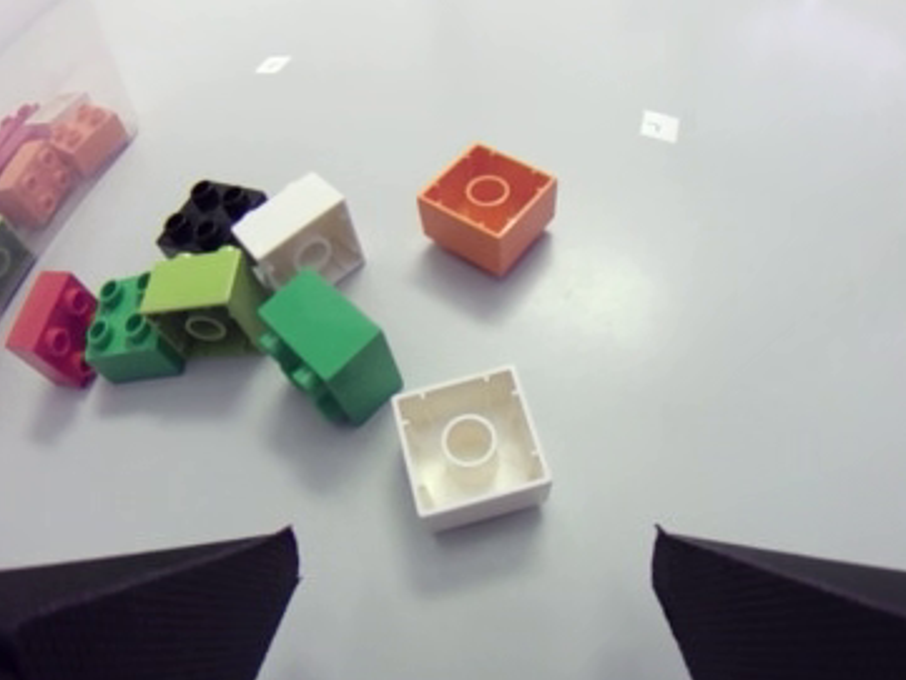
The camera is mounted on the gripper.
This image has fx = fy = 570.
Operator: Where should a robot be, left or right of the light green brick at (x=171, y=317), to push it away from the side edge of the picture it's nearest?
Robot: left
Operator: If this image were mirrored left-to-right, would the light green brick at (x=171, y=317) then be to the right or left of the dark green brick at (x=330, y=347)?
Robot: right
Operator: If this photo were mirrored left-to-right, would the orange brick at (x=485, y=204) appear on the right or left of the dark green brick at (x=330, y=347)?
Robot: left
